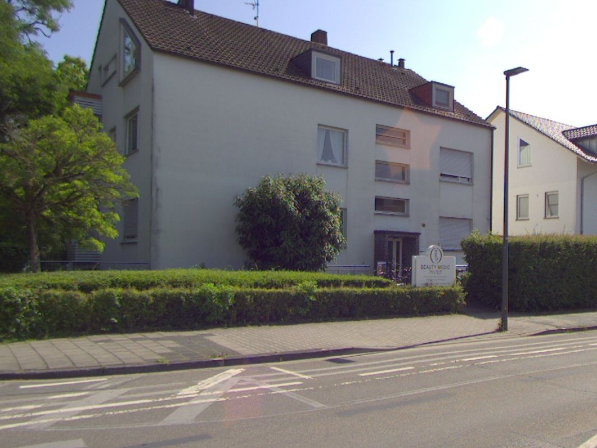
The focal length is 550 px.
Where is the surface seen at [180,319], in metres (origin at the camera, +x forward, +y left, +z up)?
(11.66, 2.42, -1.90)

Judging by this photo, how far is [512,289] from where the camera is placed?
53.7 feet

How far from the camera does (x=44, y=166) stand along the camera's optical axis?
1163 cm

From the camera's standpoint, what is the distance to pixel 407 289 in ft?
48.6

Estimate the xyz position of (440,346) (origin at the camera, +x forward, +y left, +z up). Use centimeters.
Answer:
(1082, -286, -236)

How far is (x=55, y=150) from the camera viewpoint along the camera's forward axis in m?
12.9

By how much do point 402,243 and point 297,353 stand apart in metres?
13.8

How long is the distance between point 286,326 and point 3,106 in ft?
68.1

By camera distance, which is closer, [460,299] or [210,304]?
[210,304]

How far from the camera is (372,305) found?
14178mm

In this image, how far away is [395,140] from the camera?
23845 mm

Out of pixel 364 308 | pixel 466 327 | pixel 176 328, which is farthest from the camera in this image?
pixel 364 308

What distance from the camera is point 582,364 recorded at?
8288 millimetres

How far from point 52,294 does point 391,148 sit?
1503 cm

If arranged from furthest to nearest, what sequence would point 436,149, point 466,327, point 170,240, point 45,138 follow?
1. point 436,149
2. point 170,240
3. point 466,327
4. point 45,138

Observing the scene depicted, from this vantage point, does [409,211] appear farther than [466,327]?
Yes

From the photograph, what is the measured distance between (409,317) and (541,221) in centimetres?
1966

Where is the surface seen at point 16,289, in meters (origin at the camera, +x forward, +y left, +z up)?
(10.31, 4.97, -1.13)

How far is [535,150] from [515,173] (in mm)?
1730

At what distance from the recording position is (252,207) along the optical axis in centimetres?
1755

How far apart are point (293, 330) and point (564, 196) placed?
22983 millimetres

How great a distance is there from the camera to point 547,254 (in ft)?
55.6

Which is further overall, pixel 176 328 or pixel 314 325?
pixel 314 325
